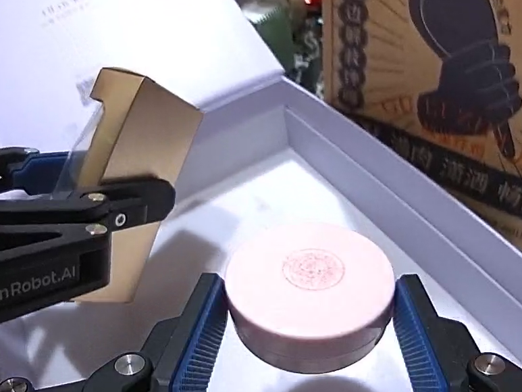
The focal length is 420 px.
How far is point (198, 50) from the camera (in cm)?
24.6
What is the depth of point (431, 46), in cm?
17.4
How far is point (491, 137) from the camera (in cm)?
17.9
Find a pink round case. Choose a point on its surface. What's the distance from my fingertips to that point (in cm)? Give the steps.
Where the fingertips would meet: pixel (314, 287), depth ≈ 12.9 cm
Pink round case: pixel (309, 292), depth ≈ 10.9 cm
Forward = object depth - fingertip depth = 10.9 - 12.9 = -2.0 cm
Right of the fingertips ≈ -0.1 cm
Down from the fingertips ≈ -0.4 cm
Straight-line distance = √(forward² + right² + down²) = √((-2.0)² + (-0.1)² + (-0.4)²) = 2.0 cm
